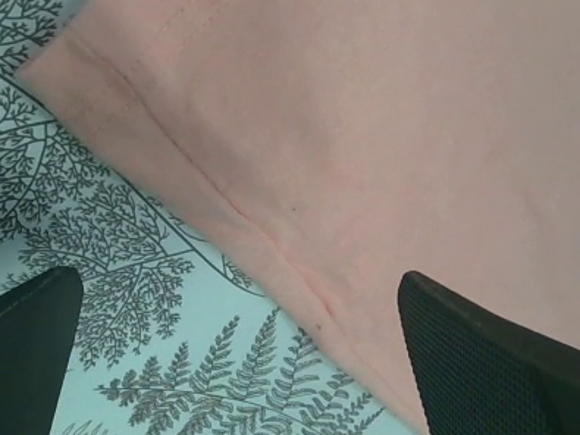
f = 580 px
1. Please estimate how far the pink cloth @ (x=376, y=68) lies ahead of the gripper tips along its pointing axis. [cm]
7.7 cm
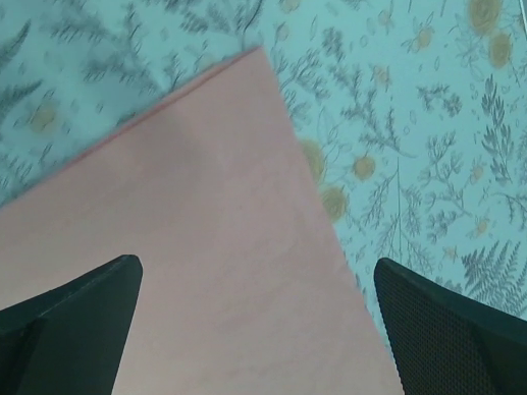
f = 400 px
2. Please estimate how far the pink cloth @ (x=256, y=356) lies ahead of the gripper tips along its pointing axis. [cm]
3.4 cm
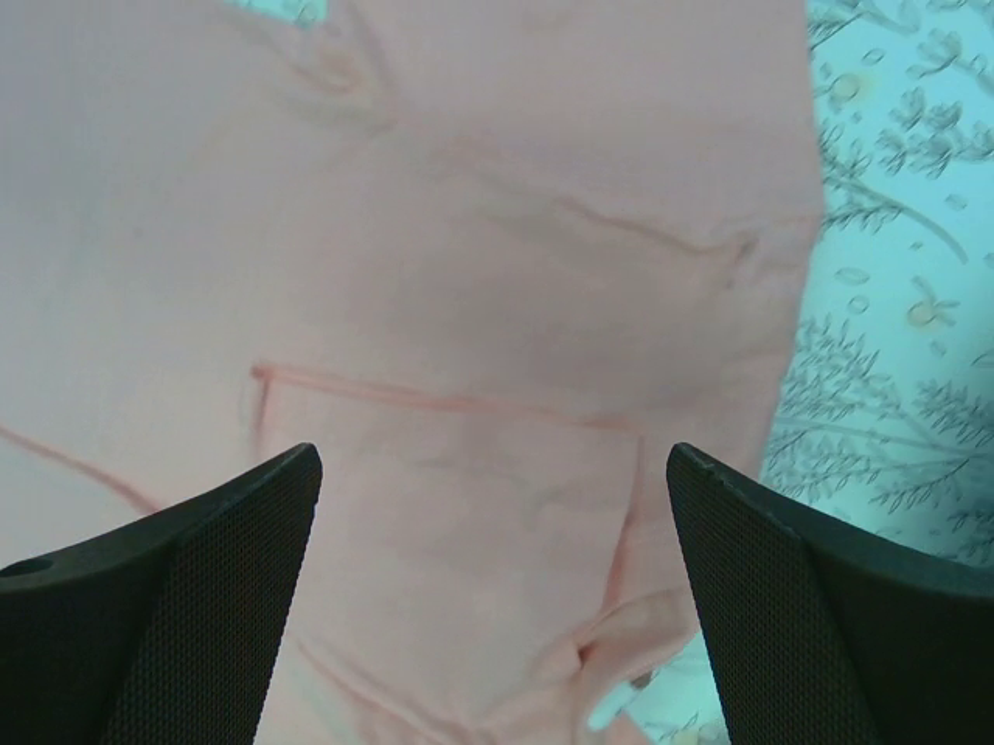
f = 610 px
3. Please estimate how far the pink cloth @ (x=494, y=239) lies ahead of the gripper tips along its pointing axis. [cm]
13.1 cm
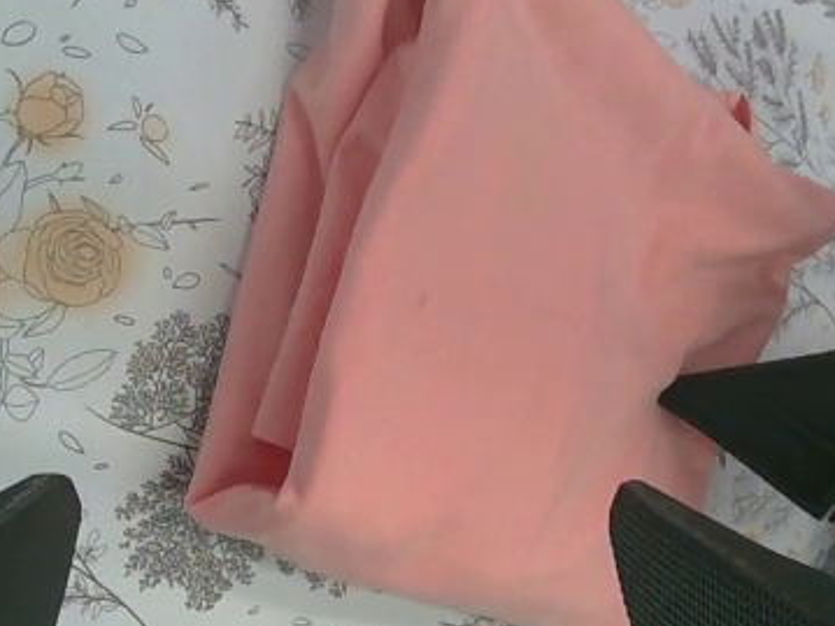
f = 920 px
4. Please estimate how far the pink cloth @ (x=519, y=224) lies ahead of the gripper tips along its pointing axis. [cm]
14.0 cm
